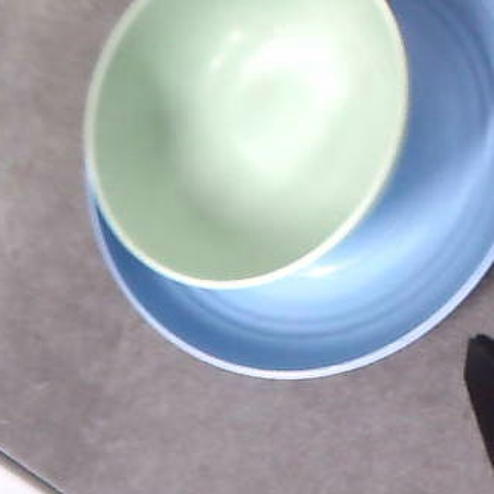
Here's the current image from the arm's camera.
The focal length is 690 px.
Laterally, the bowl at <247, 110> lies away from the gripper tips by 15 millimeters right.
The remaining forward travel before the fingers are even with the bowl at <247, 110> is 207 millimeters.
